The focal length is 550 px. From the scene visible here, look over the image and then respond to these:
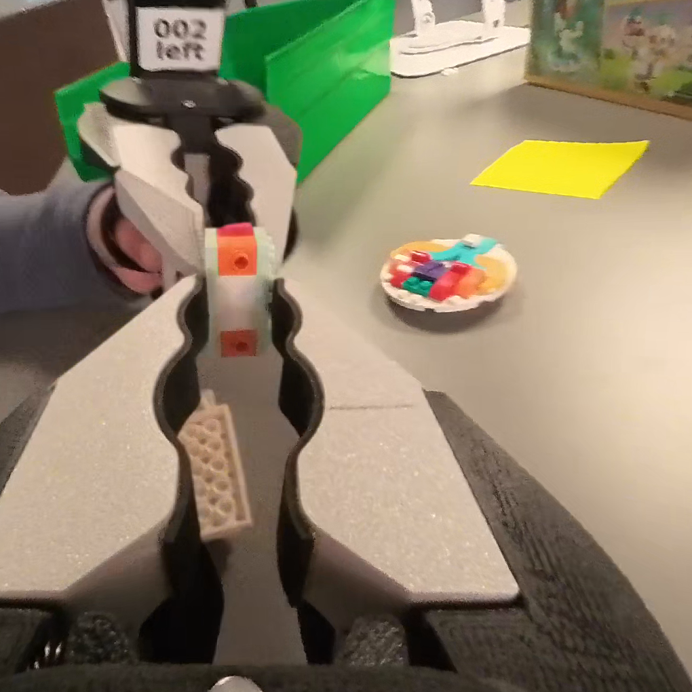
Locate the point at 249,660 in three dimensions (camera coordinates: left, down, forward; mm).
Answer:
(30, 92, 161)

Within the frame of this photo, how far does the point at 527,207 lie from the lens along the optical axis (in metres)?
0.356

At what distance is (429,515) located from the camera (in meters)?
0.077

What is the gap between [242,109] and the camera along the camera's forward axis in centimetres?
23.1

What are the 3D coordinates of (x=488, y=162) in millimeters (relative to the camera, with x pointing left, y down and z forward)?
(-95, -133, 415)

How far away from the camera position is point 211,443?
0.201 metres

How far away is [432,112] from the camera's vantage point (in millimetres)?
521

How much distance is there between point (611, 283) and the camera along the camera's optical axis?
0.934 feet

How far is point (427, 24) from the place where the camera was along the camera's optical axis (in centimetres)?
75.3

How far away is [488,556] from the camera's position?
0.073m

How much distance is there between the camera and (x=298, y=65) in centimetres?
38.9
